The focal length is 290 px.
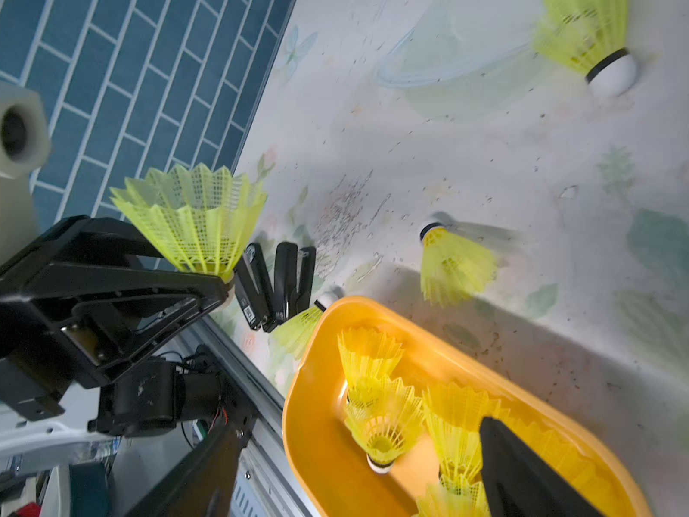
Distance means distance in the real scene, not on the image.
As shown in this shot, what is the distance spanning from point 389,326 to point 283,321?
15.5cm

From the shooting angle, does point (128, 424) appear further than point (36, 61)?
No

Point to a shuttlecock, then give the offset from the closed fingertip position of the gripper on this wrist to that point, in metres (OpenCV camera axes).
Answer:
[192, 220], offset (-0.072, -0.069, 0.043)

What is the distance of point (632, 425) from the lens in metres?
0.183

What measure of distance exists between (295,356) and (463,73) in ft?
1.112

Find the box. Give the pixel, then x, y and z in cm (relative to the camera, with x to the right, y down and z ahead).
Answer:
[309, 428], at (-3.6, 16.2, 29.1)

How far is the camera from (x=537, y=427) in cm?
20.4

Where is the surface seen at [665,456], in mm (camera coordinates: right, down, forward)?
(196, 113, 171)

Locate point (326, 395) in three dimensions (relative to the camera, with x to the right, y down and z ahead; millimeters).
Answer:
(-20, 137, 308)

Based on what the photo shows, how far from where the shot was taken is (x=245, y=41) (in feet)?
2.113

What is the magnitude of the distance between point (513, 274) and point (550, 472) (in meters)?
0.205

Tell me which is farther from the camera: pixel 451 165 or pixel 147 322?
pixel 451 165

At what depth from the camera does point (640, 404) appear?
0.183 meters

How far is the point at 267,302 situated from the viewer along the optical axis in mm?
420

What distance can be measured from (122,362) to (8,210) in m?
0.079

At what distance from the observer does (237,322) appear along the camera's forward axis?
47.7cm

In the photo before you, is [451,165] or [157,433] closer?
[451,165]

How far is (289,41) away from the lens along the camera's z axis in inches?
22.69

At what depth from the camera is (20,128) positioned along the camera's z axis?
0.116m
